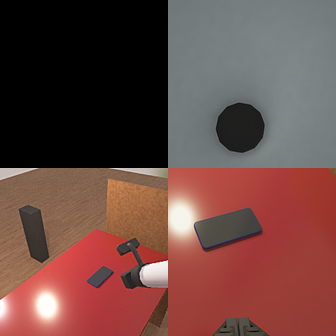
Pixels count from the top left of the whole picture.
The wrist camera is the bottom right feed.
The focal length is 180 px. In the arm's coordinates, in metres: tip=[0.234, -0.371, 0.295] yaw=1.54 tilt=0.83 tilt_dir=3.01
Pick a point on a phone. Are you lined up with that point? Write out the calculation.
Phone: at (227, 228)
Spot straight below the gripper: (216, 330)
Error right in the picture ≈ 0.023 m
Error up in the picture ≈ 0.207 m
Picture right, in the arm's axes = (cos(yaw), sin(yaw)) = (cos(1.54), sin(1.54)) = (0.031, 1.000)
Picture up, in the arm's axes = (-sin(yaw), cos(yaw)) = (-1.000, 0.031)
Move = error right × picture right + error up × picture up = 0.023 × (0.031, 1.000) + 0.207 × (-1.000, 0.031) = (-0.206, 0.029) m
Goal = tip + move = (0.234, -0.371) + (-0.206, 0.029) = (0.028, -0.342) m
Distance to move = √((-0.206)² + 0.029²) = 0.208 m
Lined up (within 0.02 m)? 0.208 ≥ 0.02, so no
